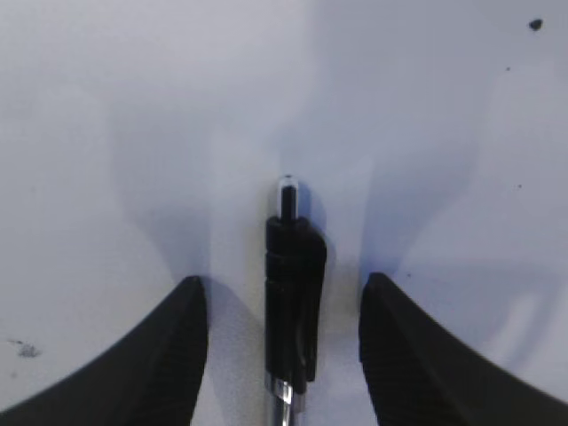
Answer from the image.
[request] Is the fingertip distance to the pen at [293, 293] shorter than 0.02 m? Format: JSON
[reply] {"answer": true}
